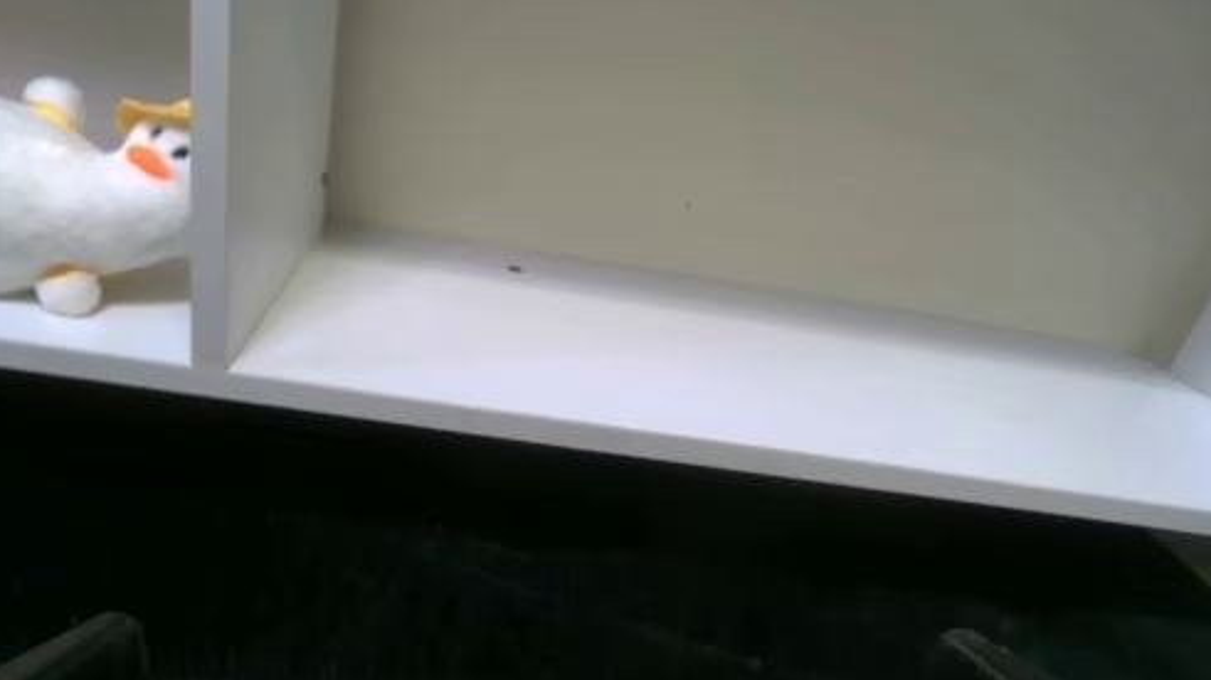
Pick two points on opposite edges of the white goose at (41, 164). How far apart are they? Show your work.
Real size ≈ 8.9 cm
Endpoints: (21, 288), (56, 79)
Apparent size = √((56 - 21)² + (288 - 79)²) = 212 px
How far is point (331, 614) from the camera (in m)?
0.324
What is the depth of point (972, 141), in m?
0.472
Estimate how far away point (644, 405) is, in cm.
34.5
